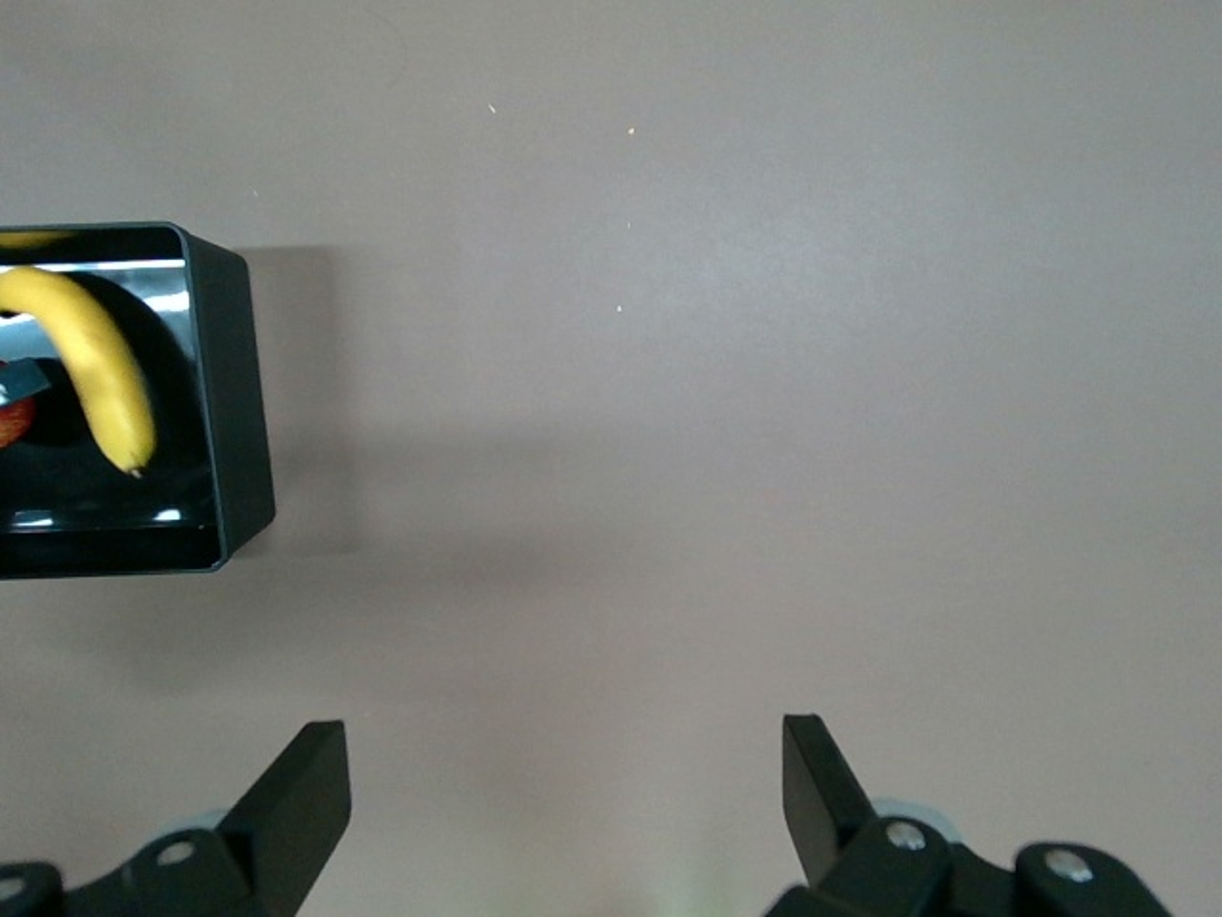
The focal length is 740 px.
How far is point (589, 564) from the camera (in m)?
0.620
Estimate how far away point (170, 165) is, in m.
0.571
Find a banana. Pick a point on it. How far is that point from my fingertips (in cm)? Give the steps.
Where the fingertips would meet: pixel (566, 730), depth: about 16.4 cm
Banana: pixel (104, 371), depth: about 52.2 cm
Forward = object depth - fingertip depth = 52.2 - 16.4 = 35.8 cm
Right of the fingertips: about -35.4 cm
Down from the fingertips: about -12.4 cm
Total distance = sqrt(forward^2 + right^2 + down^2) = sqrt(35.8^2 + (-35.4)^2 + (-12.4)^2) = 51.9 cm
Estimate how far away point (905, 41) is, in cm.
54.9
